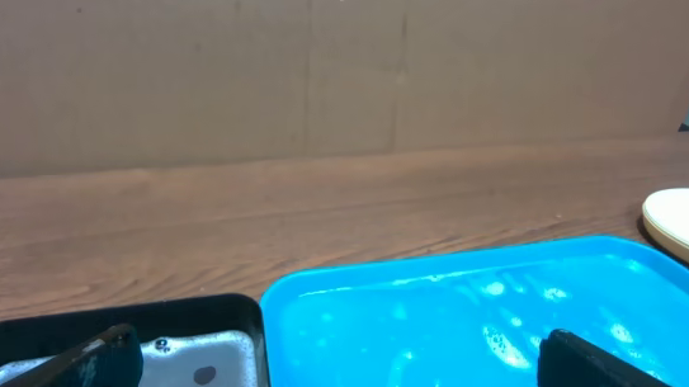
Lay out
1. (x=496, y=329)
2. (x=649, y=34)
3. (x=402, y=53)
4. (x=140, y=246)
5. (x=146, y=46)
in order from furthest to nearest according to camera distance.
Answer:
(x=649, y=34)
(x=402, y=53)
(x=146, y=46)
(x=140, y=246)
(x=496, y=329)

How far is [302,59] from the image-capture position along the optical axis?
0.567 m

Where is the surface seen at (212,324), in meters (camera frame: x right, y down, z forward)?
(-0.098, 0.097, 0.303)

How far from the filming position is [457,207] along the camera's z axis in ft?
1.692

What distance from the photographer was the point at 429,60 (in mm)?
627

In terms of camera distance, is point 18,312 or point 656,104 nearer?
point 18,312

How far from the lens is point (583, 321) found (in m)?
0.346

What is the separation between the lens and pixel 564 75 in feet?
2.362

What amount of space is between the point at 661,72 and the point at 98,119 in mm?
968

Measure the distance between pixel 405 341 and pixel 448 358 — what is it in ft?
0.110

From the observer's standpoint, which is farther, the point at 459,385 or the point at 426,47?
the point at 426,47

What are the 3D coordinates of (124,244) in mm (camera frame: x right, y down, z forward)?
(-220, 51, 408)

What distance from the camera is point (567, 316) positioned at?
13.78 inches

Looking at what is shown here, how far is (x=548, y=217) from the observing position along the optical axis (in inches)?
19.92

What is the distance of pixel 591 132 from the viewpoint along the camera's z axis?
2.630 ft

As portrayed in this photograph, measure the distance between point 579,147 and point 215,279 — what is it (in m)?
0.669

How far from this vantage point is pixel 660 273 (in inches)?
16.20

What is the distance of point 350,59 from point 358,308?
0.377 meters

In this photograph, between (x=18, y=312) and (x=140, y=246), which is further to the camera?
(x=140, y=246)

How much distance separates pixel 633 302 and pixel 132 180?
1.871ft

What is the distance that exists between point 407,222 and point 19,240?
15.87 inches

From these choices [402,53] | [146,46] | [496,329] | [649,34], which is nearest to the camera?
[496,329]

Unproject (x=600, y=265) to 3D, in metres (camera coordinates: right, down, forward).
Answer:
(0.263, 0.074, 0.420)
